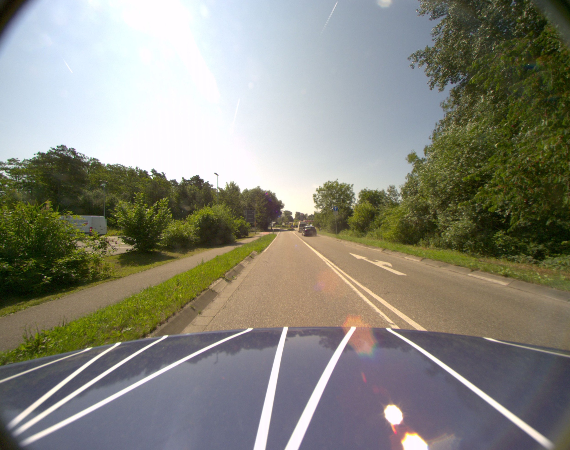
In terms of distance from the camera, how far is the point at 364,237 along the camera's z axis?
20.8 metres

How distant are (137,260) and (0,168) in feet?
268

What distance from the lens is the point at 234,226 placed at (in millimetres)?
21037

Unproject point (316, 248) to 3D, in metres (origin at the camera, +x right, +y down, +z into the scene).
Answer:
(2.12, 1.46, 13.76)

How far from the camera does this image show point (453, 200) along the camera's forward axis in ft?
38.6

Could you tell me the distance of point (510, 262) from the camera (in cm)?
763

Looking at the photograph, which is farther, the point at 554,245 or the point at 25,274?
the point at 554,245

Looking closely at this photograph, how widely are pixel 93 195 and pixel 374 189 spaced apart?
59771 mm

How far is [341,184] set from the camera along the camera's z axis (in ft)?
121

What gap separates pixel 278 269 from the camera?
7533mm

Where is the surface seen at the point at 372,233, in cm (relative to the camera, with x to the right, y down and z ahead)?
(844, 59, 1958)

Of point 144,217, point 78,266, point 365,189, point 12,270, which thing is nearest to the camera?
point 12,270

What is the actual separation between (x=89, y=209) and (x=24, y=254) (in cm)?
5166

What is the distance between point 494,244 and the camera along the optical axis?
27.2 feet

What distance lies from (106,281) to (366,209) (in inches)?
892

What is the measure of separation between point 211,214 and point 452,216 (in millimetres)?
17645

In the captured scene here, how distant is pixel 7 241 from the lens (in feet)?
19.5

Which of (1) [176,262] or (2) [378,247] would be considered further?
(2) [378,247]

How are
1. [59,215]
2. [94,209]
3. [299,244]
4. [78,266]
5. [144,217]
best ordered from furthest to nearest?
[94,209]
[299,244]
[144,217]
[59,215]
[78,266]

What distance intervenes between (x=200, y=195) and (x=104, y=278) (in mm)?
48148

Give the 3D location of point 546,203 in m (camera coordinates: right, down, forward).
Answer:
(6.88, -0.64, 5.29)

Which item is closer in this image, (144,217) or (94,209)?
(144,217)

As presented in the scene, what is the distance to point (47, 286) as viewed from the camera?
5.62 meters
